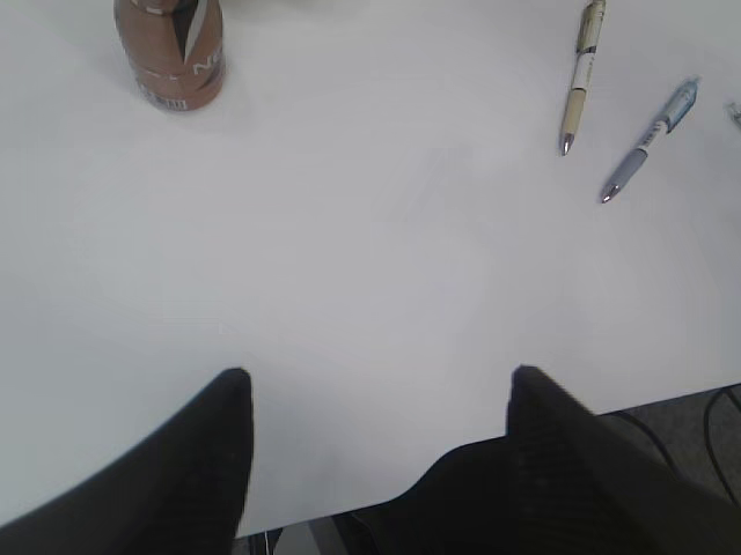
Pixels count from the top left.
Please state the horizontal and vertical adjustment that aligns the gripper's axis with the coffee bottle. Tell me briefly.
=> 10.5 centimeters to the left and 7.3 centimeters up, roughly.
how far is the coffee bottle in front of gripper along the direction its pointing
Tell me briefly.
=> Approximately 21.5 centimeters.
